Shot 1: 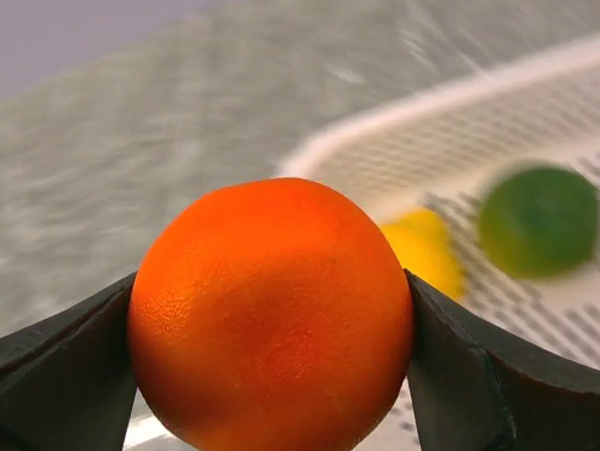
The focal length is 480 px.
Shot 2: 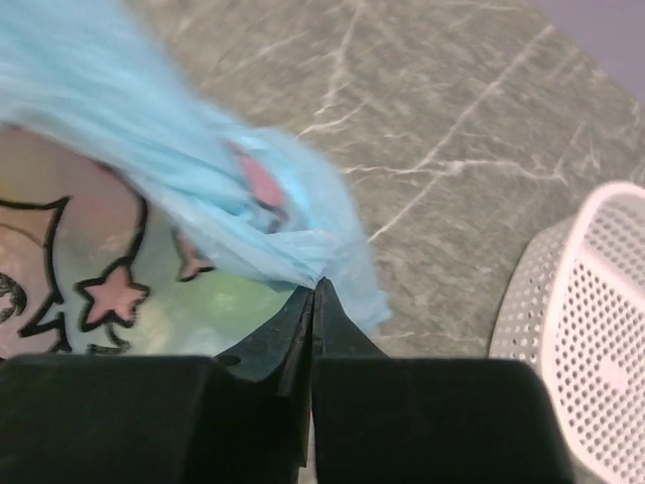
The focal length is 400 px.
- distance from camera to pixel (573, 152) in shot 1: 337 millimetres
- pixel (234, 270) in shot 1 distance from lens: 105 millimetres
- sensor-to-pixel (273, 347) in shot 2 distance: 84 millimetres
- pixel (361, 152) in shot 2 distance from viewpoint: 352 millimetres
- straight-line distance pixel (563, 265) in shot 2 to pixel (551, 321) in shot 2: 45 millimetres
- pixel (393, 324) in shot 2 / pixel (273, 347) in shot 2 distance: 255 millimetres
